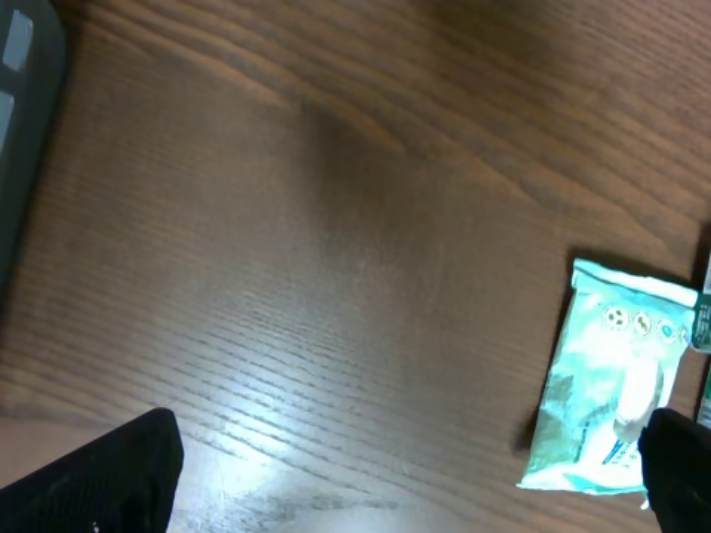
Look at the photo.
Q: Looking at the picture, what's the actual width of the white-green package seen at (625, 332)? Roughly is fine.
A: 6 cm
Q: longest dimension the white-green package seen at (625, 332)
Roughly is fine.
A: 12 cm
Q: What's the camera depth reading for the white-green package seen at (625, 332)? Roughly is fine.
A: 25 cm
